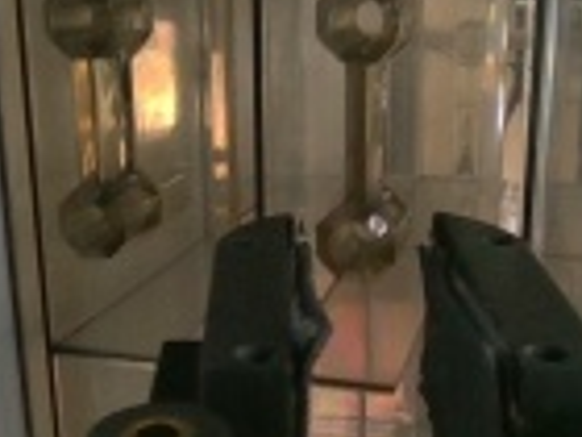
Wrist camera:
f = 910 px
What depth does the camera see the point at (392, 226) at? Use a full sentence.

The point at (392, 226) appears at a camera distance of 3.7 in.

Checking: how far is the point at (6, 110) from my camera right now? Use a full sentence.

The point at (6, 110) has a depth from the camera of 4.8 in.

distance from camera to the point at (6, 60)? Use a full sentence.

Relative to the camera, the point at (6, 60) sits at a depth of 4.8 in.

Depth estimate for the point at (76, 76), please. Use a full sentence.

The camera is separated from the point at (76, 76) by 4.3 in.

Give me the depth of the point at (43, 276). Use a full sentence.

In this image, the depth of the point at (43, 276) is roughly 4.6 in.

